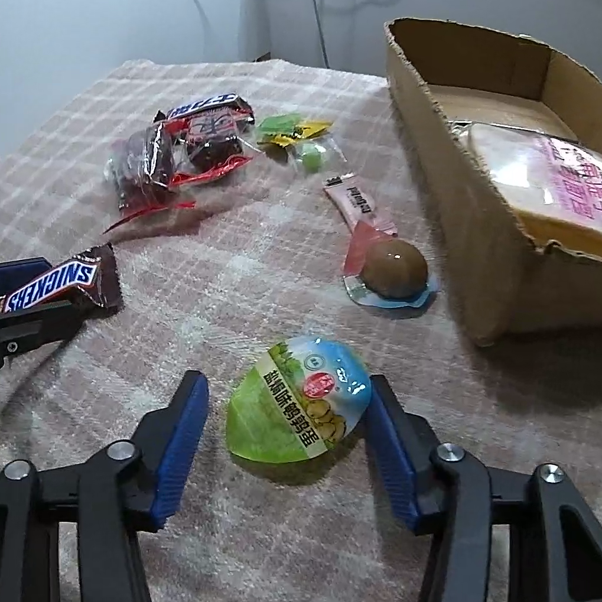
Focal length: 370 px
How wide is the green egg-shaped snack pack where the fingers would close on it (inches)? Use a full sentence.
The green egg-shaped snack pack measures 1.9in across.
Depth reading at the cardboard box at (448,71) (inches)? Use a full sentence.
The scene depth at the cardboard box at (448,71) is 9.8in.
